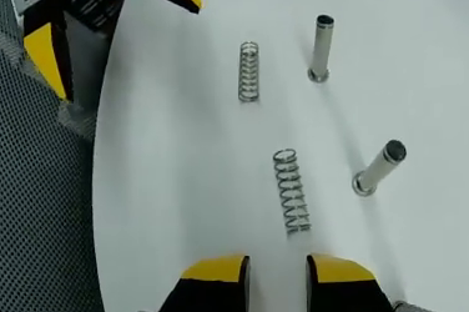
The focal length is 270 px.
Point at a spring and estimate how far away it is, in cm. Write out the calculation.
Location: (285, 159)
Endpoints: (283, 150), (299, 231)
Apparent size = sqrt((299 - 283)^2 + (231 - 150)^2) = 83 px
Physical size ≈ 5.5 cm
Distance = focal length * physical size / apparent size = 270 * 5.5 / 83 = 17.9 cm
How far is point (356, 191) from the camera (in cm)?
16.2
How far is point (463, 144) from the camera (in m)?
0.17
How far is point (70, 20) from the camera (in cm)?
20.2
